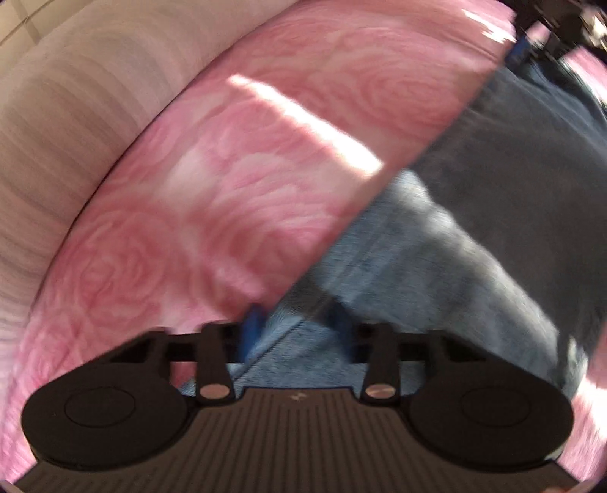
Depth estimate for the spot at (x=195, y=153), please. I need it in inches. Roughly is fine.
8 in
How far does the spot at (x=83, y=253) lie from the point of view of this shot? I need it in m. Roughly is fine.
0.17 m
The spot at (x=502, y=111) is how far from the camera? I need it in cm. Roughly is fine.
17 cm
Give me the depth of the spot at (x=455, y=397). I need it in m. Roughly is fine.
0.05 m
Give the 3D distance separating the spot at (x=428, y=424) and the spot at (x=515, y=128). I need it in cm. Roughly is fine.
23 cm
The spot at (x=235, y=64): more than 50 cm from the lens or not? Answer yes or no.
no
